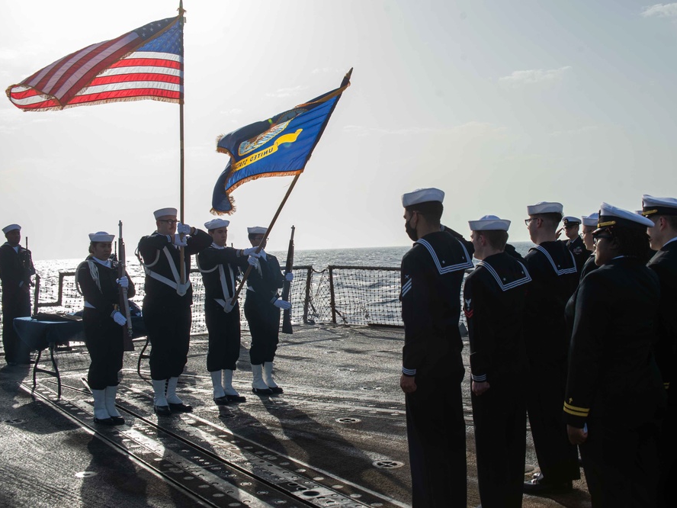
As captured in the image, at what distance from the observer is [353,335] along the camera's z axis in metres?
14.0

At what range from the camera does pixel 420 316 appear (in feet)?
13.7

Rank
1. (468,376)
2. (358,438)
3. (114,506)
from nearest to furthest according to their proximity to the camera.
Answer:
(114,506) → (358,438) → (468,376)

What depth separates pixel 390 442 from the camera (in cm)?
650

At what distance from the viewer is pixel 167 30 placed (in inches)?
354

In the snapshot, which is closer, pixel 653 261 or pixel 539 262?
pixel 653 261

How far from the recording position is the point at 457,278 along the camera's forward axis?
4392mm

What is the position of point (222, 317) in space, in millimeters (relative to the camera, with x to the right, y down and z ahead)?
(-1434, 791, 8498)

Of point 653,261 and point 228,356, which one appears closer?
point 653,261

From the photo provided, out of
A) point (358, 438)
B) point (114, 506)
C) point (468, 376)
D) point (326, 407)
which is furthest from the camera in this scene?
point (468, 376)

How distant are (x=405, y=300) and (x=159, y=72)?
5.93 meters

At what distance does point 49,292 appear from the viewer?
69.1 metres

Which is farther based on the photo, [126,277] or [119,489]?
[126,277]

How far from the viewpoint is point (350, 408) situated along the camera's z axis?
7.90 m

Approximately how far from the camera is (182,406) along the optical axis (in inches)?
312

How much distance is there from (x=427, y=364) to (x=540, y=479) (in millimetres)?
1727

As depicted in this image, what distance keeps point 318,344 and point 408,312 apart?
8.90 meters

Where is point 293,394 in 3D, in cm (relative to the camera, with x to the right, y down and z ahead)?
(-58, 181, 881)

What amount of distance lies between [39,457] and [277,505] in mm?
2557

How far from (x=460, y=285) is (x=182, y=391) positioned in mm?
5777

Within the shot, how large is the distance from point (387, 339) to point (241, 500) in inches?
335

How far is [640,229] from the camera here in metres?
3.55

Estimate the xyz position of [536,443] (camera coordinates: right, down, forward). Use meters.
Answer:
(1.48, 1.42, 5.15)
